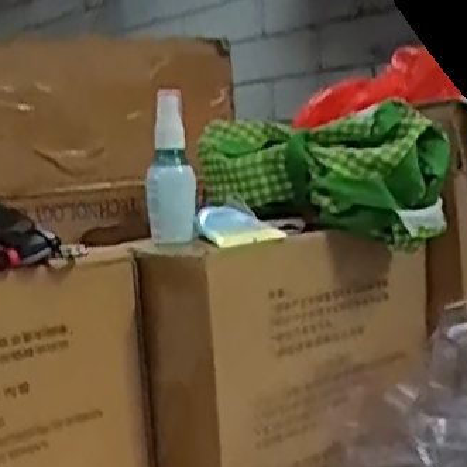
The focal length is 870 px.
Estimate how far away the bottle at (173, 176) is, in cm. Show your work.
Opposite edges: (170, 88), (170, 244)
Real span ≈ 12.1 cm
Span in the image = 244 - 88 = 156 px
Distance from the camera = focal length * real span / span in the image = 870 * 12.1 / 156 = 67.5 cm
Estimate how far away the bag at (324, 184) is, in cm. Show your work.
Opposite edges: (197, 155), (448, 171)
Real span ≈ 20.9 cm
Span in the image = sqrt((448 - 197)^2 + (171 - 155)^2) = 252 px
Distance from the camera = focal length * real span / span in the image = 870 * 20.9 / 252 = 72.2 cm
